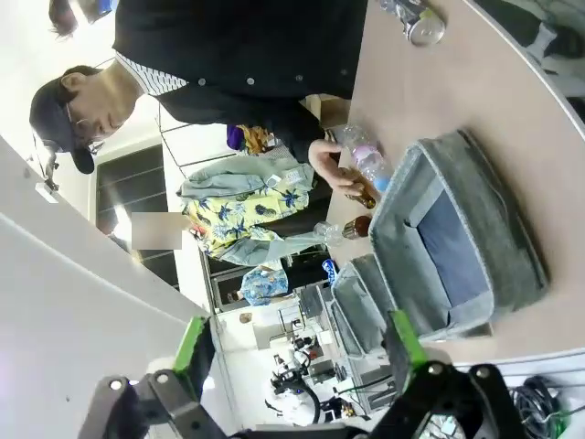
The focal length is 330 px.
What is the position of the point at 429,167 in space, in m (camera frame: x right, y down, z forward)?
(0.188, -0.080, 0.420)

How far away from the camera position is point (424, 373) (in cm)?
9.1

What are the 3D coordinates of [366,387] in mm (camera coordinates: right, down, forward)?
(560, 1218, 2238)

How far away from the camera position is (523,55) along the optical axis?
23.0 cm

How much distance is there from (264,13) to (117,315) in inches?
120.95

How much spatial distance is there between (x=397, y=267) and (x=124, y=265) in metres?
3.355

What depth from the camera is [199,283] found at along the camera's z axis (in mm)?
5668

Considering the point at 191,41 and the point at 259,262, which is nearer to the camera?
the point at 191,41

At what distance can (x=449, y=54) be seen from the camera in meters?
0.337

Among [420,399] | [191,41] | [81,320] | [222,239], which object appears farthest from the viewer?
[81,320]

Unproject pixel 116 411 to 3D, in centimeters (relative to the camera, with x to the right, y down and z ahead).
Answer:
(-5.3, 5.6, 7.8)

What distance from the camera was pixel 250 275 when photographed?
15.167 feet

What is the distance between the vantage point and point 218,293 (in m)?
5.903

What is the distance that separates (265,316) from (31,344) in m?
4.137

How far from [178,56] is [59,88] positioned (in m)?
0.282

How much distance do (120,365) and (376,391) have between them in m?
2.255

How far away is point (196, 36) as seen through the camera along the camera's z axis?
0.528 meters

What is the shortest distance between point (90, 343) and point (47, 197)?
119.6 centimetres

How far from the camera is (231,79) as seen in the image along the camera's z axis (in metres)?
0.630

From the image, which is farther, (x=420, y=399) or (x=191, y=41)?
(x=191, y=41)

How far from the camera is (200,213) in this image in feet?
4.416

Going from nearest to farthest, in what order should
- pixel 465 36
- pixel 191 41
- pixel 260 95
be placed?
pixel 465 36, pixel 191 41, pixel 260 95
